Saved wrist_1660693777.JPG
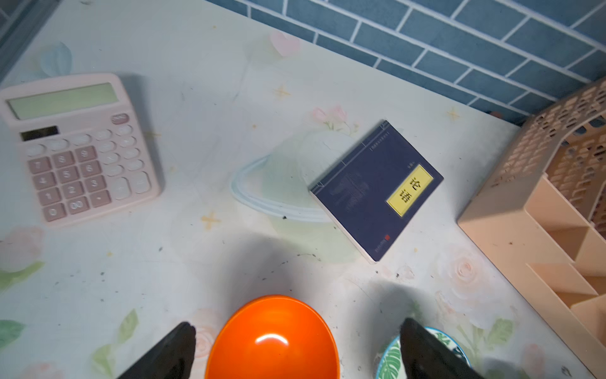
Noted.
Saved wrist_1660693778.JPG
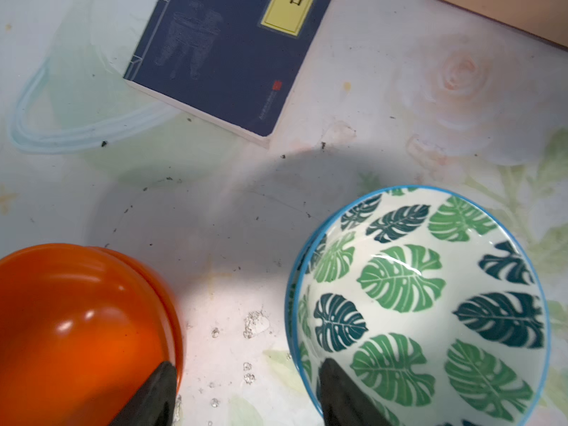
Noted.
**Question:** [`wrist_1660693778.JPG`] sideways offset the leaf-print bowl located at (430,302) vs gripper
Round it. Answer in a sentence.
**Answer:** Relative to the jaws, the side-to-side position of the leaf-print bowl located at (430,302) is 12cm to the right.

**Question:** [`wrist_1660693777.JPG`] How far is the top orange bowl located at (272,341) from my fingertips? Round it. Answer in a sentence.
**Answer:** The distance separating the top orange bowl located at (272,341) from the fingertips is 17cm.

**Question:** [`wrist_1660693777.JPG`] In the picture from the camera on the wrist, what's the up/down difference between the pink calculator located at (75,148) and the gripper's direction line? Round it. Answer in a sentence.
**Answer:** The gripper's vertical error to the pink calculator located at (75,148), expressed in its own frame, is 3cm up.

